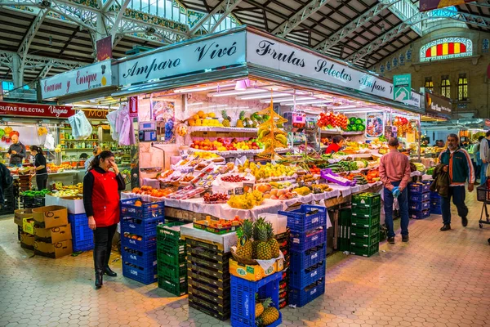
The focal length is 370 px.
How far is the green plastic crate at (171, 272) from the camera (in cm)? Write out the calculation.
Edge pixels: (157, 270), (186, 273)
Real span ≈ 34.5 cm
Span in pixels = √((186 − 157)² + (273 − 270)²) = 29 px
Distance = focal length × real span / span in pixels = 370 × 34.5 / 29 = 440.2 cm
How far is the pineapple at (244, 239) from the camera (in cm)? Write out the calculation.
Edge pixels: (245, 219), (245, 259)
Real span ≈ 36.2 cm
Span in pixels = 259 − 219 = 40 px
Distance = focal length × real span / span in pixels = 370 × 36.2 / 40 = 334.9 cm
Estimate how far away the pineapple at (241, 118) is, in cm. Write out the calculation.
Edge pixels: (241, 110), (240, 127)
Real span ≈ 39.0 cm
Span in pixels = √((241 − 240)² + (127 − 110)²) = 17 px
Distance = focal length × real span / span in pixels = 370 × 39.0 / 17 = 848.8 cm
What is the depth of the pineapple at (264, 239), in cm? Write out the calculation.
Edge pixels: (259, 218), (264, 259)
Real span ≈ 37.2 cm
Span in pixels = √((264 − 259)² + (259 − 218)²) = 41 px
Distance = focal length × real span / span in pixels = 370 × 37.2 / 41 = 335.7 cm
